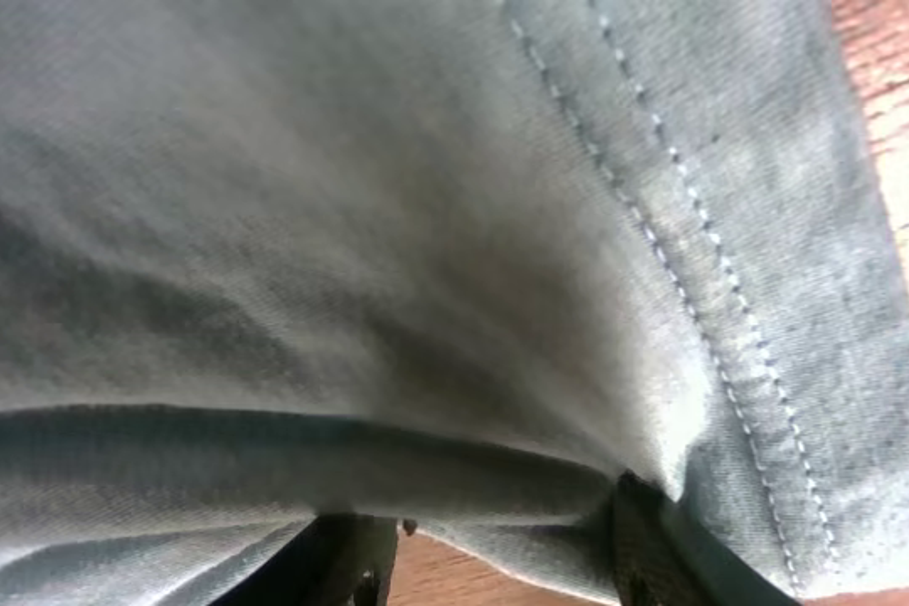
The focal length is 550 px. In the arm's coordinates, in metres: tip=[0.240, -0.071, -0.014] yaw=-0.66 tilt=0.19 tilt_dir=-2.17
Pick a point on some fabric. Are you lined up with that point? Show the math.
Fabric: at (435, 258)
Going straight down, the gripper lands at: (502, 502)
Offset right in the image ≈ -0.009 m
Offset up in the image ≈ 0.049 m
Image right, in the arm's axes = (cos(yaw), sin(yaw)) = (cos(-0.66), sin(-0.66)) = (0.790, -0.613)
Image up, in the arm's axes = (-sin(yaw), cos(yaw)) = (0.613, 0.790)
Move = offset right · image right + offset up · image up = -0.009 · (0.790, -0.613) + 0.049 · (0.613, 0.790) = (0.023, 0.044) m
Goal = tip + move = (0.240, -0.071) + (0.023, 0.044) = (0.263, -0.027) m
Length of the move = √(0.023² + 0.044²) = 0.050 m
Lined up (within 0.02 m)? 0.050 ≥ 0.02, so no
